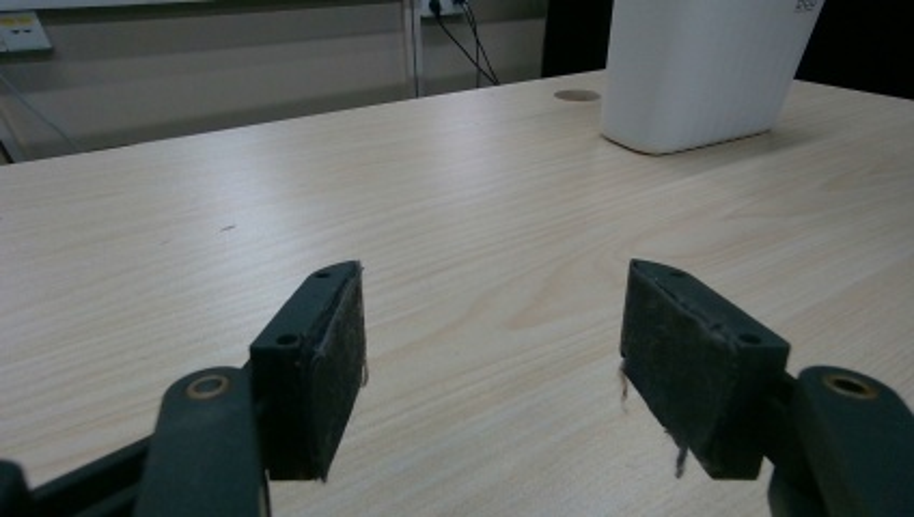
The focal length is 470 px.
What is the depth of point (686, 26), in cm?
29.2
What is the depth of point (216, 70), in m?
1.347
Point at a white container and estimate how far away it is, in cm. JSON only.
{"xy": [708, 70], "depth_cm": 31.2}
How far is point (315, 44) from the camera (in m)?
1.438
